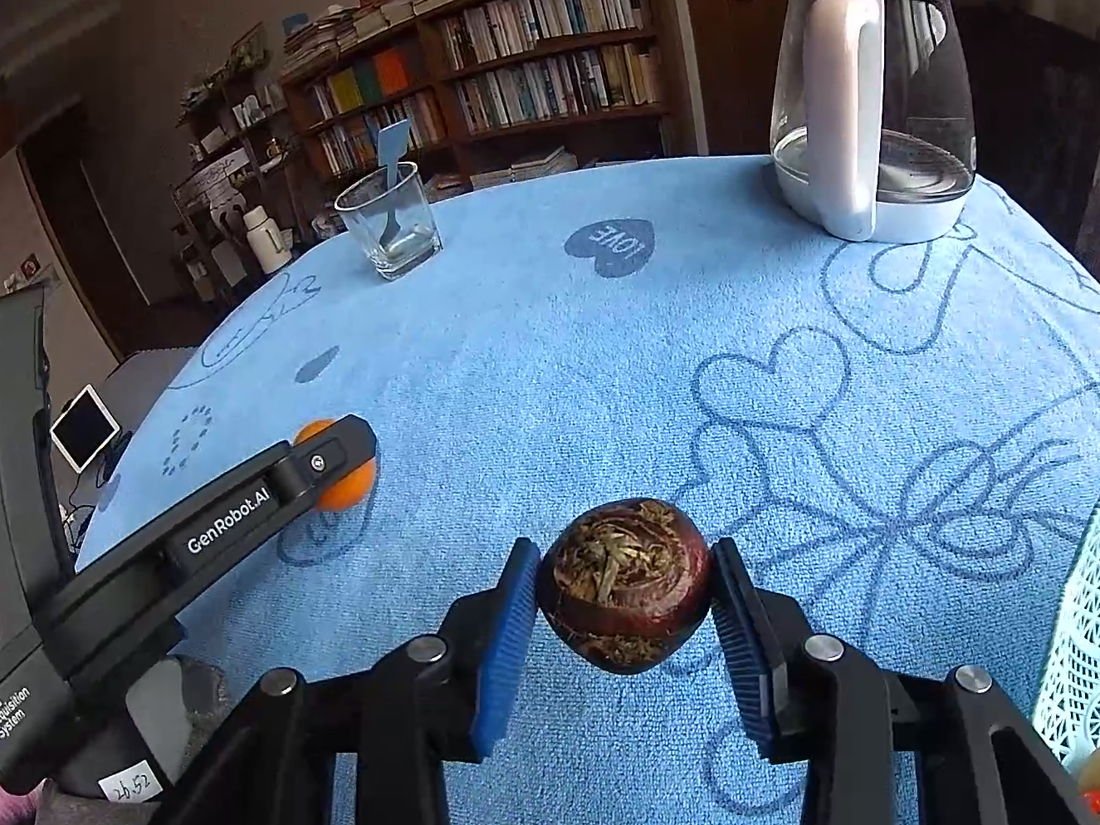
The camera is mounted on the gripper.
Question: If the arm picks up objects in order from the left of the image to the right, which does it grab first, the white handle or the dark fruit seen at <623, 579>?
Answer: the dark fruit

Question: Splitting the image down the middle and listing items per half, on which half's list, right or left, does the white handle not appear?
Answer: left

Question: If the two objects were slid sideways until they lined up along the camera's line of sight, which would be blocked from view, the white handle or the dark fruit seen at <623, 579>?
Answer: the white handle

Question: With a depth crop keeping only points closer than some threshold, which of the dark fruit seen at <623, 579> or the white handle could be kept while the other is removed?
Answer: the dark fruit

